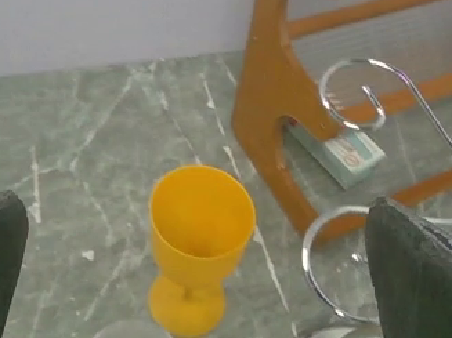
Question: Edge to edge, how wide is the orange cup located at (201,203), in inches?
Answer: 2.7 in

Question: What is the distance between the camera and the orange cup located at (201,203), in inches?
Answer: 20.1 in

